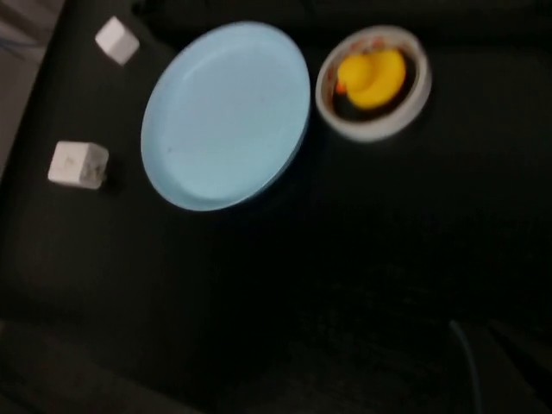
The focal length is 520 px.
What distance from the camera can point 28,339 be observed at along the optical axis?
1.820 ft

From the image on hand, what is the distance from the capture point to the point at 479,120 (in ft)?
1.284

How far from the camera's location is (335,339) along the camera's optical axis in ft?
1.310

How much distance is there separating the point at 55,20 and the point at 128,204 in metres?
0.319

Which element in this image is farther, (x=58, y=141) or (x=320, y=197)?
(x=58, y=141)

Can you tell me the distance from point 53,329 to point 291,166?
0.301 meters

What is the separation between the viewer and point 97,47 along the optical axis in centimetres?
63.1

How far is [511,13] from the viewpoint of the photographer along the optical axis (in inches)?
15.42

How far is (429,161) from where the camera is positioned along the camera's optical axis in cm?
40.1

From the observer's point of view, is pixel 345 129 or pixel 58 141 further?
pixel 58 141

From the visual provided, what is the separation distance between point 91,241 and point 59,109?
187 millimetres

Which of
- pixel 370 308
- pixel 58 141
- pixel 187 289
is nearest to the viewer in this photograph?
pixel 370 308

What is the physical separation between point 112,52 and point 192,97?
0.130 m

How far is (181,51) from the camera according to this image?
0.562 metres

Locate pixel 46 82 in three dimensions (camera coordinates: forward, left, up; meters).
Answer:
(0.659, 0.285, 0.170)

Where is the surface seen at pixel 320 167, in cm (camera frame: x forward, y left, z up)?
(44.4, -3.9, 4.3)

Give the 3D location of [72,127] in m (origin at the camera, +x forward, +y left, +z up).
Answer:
(0.613, 0.234, 0.106)

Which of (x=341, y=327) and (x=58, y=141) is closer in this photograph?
(x=341, y=327)

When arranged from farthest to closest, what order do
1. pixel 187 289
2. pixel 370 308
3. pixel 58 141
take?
pixel 58 141 > pixel 187 289 > pixel 370 308

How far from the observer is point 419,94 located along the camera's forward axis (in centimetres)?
39.7

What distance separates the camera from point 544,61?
0.382 metres

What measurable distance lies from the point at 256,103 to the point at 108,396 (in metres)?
0.304
